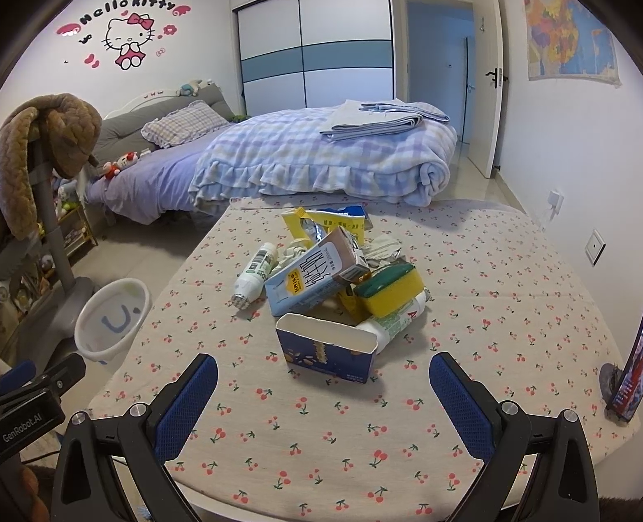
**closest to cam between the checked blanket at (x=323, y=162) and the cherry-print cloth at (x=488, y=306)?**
The cherry-print cloth

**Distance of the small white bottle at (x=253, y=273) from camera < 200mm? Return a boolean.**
False

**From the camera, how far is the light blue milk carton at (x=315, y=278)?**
259mm

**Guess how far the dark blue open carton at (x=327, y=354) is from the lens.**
218mm

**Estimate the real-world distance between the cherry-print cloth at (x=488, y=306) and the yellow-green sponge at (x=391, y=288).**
179mm

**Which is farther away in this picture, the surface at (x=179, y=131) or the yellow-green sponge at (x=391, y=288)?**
The surface at (x=179, y=131)

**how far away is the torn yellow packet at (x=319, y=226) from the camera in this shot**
311mm

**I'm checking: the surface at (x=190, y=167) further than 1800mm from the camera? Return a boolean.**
False

